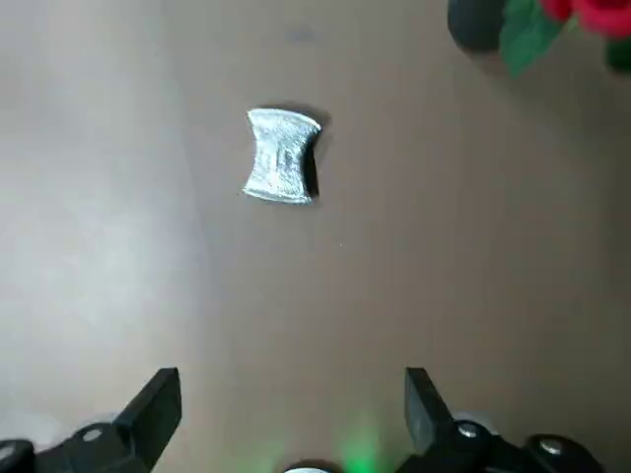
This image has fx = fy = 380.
the surface at (316, 360) to the surface at (399, 304) straight line (centimeters): 16
range to the surface at (399, 304) (centimeters): 57
farther object (the surface at (29, 63) | the surface at (599, 356)): surface at (599, 356)
